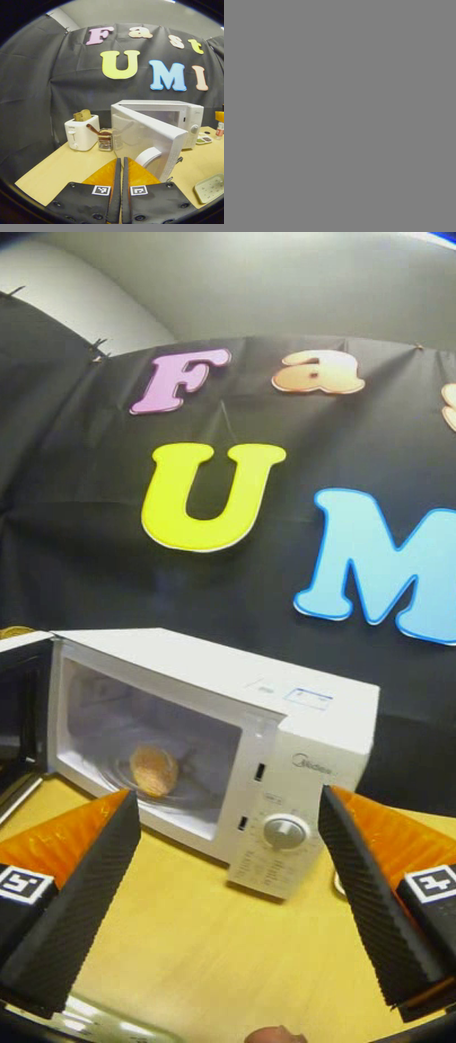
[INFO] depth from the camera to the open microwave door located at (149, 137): 16 centimeters
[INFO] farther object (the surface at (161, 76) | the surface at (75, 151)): the surface at (161, 76)
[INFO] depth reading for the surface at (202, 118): 69 centimeters
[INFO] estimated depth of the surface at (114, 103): 80 centimeters
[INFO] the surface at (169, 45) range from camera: 66 centimeters
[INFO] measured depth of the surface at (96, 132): 47 centimeters
